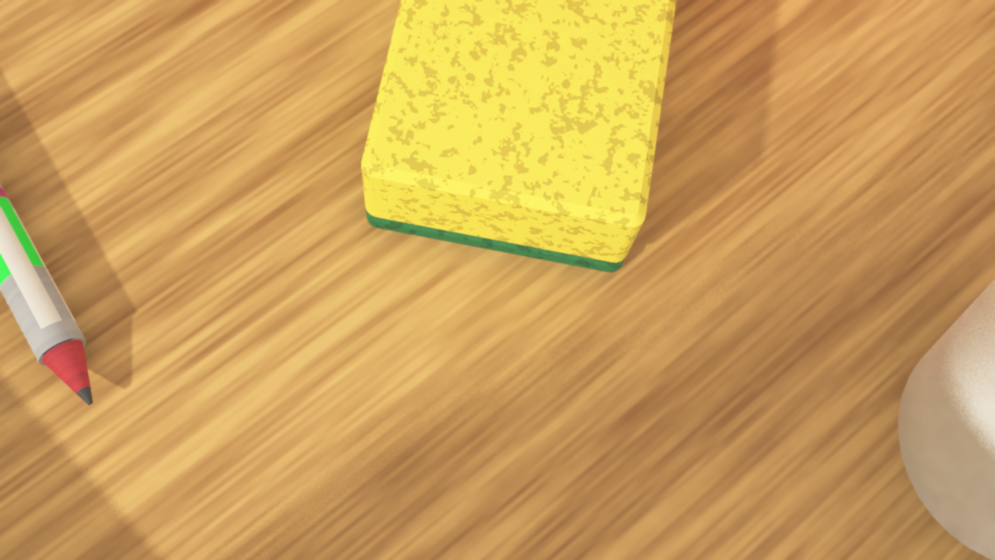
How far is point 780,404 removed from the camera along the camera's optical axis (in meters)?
0.263

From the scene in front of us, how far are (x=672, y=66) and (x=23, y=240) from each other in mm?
166

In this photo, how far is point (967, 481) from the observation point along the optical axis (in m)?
0.228

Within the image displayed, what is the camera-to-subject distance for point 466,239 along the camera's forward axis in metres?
0.267

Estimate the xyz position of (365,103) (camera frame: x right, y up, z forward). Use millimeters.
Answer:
(-34, 45, 283)

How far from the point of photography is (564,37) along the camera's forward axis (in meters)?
0.256

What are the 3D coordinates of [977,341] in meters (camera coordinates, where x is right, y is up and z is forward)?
(0.093, -0.012, 0.215)

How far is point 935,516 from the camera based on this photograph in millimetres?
255

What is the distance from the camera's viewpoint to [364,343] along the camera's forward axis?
0.261m

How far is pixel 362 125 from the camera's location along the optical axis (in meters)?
0.280

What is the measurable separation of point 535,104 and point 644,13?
3.6 cm

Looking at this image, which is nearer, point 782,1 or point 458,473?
point 458,473

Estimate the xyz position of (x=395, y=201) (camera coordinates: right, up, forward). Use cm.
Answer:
(-2.3, 1.8, 25.3)

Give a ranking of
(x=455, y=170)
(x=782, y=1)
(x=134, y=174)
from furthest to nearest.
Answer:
(x=782, y=1)
(x=134, y=174)
(x=455, y=170)

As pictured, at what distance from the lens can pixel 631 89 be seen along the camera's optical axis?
253 mm

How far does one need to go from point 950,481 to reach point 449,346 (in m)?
0.114

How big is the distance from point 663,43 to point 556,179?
4.4 cm

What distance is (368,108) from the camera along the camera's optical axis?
0.282 meters

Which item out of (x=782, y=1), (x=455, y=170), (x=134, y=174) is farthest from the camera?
(x=782, y=1)

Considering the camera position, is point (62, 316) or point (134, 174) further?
point (134, 174)

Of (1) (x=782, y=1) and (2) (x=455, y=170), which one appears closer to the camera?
(2) (x=455, y=170)

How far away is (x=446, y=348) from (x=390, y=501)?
0.125 feet

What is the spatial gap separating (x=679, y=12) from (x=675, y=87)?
2.3 cm
